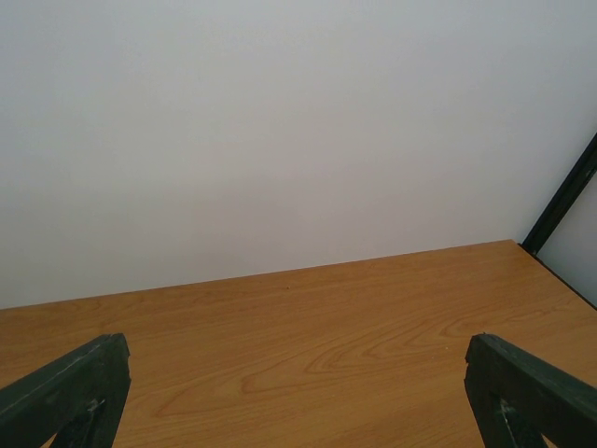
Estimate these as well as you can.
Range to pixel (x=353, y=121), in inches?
Roughly 20.0 in
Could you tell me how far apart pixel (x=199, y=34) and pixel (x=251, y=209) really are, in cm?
Roughly 24.7 cm
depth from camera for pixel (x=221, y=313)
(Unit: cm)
Roughly 57.0 cm
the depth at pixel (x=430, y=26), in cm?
Roughly 45.5 cm
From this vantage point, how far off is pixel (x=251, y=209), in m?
Roughly 0.550 m
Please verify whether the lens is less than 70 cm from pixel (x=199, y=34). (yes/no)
Yes
